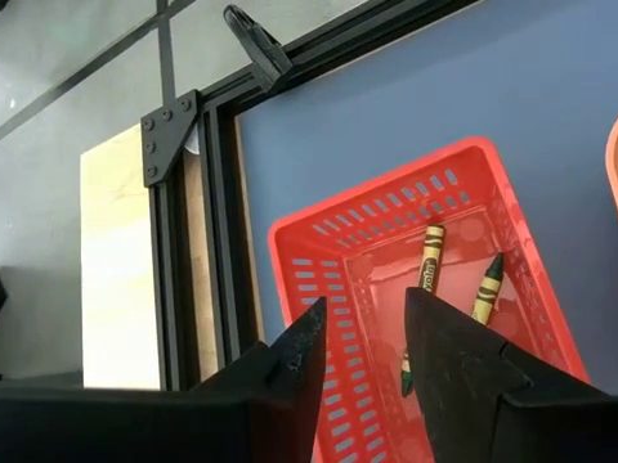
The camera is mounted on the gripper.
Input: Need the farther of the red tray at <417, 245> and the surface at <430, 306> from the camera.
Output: the red tray at <417, 245>
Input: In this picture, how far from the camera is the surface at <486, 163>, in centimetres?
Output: approx. 17.3 cm
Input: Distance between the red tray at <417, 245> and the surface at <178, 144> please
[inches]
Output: approx. 7.7 in
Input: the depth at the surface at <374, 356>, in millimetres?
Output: approx. 237 mm
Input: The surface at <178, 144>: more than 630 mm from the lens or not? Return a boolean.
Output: false
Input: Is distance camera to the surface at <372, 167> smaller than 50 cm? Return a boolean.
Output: true
